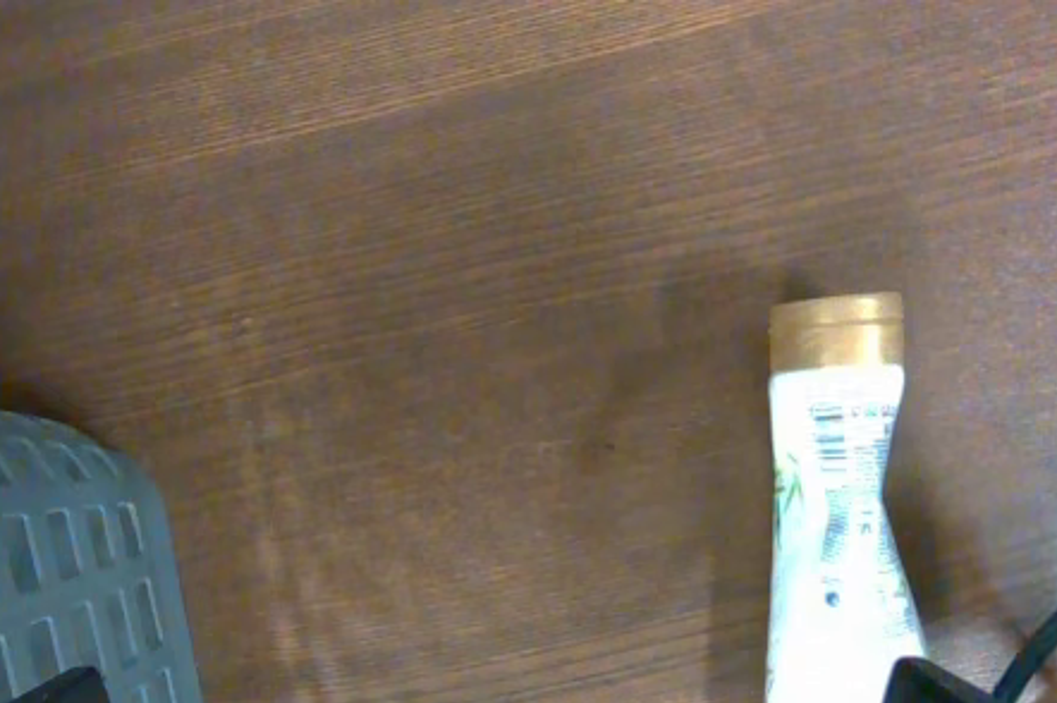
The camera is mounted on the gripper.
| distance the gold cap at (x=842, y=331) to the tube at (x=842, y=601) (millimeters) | 103 |
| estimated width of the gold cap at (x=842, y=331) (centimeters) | 2.6 |
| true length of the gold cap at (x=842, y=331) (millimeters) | 47 |
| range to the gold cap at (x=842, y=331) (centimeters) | 29.1 |
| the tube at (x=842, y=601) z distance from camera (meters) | 0.296 |
